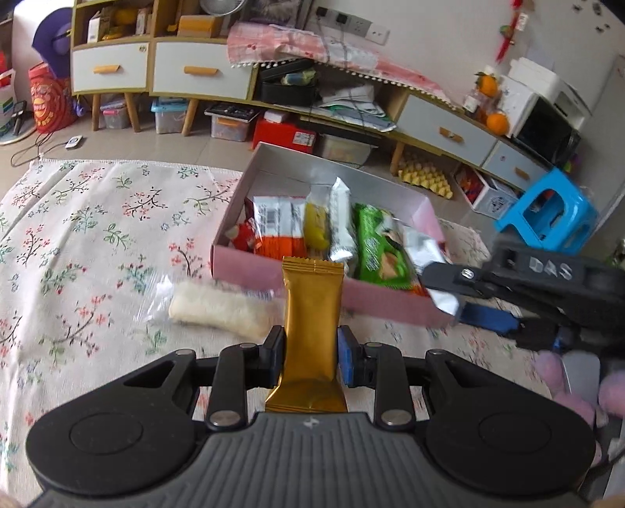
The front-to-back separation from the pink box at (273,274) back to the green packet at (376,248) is 4.3 cm.
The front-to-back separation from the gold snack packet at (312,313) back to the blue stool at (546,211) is 101.6 cm.
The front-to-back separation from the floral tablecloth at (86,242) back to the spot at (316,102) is 69.0 cm.
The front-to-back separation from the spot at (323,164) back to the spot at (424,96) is 50.2 cm.
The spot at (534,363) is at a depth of 29.4 cm.
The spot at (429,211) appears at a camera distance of 37.8 cm.
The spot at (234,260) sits 23.5 cm from the camera.
